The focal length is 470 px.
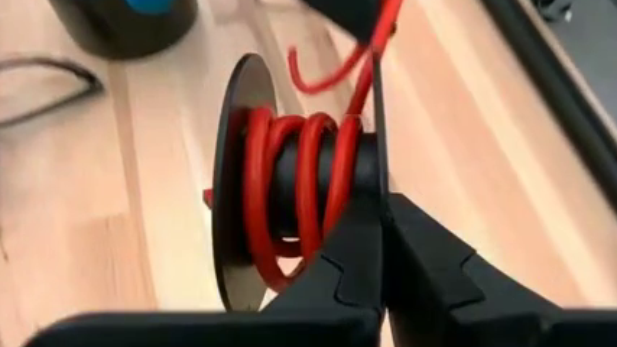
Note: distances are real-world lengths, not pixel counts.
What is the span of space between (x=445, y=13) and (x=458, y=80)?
7.0cm

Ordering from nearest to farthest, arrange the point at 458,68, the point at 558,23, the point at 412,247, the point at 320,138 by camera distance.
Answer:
1. the point at 412,247
2. the point at 320,138
3. the point at 458,68
4. the point at 558,23

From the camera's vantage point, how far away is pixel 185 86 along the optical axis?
355 mm

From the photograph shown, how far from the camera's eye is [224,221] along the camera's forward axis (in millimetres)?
107

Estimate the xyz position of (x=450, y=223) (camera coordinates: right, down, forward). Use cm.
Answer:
(9.6, 3.3, 31.5)

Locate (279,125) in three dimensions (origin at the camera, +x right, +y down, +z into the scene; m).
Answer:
(-0.007, -0.013, 0.120)

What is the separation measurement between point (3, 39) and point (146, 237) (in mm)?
208

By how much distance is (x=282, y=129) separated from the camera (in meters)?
0.119

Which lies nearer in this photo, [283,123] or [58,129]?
[283,123]

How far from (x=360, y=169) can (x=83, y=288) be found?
0.804ft

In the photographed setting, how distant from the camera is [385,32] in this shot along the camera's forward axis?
0.166m

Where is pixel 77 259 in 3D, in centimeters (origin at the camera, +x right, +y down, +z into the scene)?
(-14.4, 5.3, 30.1)

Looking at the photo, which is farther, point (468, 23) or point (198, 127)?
point (468, 23)

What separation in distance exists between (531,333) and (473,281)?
0.026m

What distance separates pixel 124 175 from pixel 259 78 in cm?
22.5

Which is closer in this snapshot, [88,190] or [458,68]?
[88,190]

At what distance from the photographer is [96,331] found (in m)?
0.036

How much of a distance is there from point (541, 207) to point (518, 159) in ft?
0.124

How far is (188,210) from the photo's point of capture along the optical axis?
316 millimetres

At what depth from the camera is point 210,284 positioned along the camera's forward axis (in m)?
0.297

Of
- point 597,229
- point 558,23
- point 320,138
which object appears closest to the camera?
point 320,138

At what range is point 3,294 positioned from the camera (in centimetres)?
29.2

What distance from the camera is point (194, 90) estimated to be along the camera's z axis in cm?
35.3
